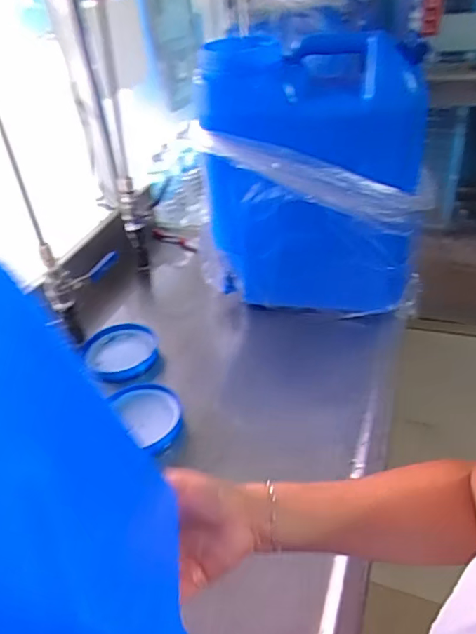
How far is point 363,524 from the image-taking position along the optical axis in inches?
17.53

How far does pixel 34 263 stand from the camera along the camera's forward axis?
78.5 cm

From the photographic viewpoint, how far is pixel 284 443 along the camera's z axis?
881mm

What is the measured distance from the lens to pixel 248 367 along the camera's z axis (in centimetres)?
90.1

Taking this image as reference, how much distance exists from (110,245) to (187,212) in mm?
338

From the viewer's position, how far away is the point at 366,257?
804 mm

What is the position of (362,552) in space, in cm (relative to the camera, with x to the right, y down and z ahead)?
(10.9, 20.6, 44.5)

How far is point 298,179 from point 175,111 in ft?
2.26

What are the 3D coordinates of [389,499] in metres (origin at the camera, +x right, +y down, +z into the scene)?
(0.134, 0.162, 0.451)

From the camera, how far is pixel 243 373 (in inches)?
35.50

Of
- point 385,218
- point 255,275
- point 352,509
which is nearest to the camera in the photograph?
point 352,509

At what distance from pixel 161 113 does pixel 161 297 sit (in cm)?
47.6

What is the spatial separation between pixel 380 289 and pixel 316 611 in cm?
49.3

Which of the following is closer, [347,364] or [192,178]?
[347,364]

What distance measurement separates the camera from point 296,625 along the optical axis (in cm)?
54.6

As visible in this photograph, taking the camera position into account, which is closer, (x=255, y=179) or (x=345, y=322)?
(x=255, y=179)

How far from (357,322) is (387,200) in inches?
9.22

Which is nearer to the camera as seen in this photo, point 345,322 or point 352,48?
point 352,48

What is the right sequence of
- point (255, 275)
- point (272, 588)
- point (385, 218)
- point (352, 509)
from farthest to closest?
point (255, 275) > point (385, 218) > point (272, 588) > point (352, 509)

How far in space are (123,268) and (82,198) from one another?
0.701ft

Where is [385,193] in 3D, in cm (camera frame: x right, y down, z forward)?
(20.9, -17.6, 72.4)

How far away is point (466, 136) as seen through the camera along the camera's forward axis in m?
2.37

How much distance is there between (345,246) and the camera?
31.25 inches
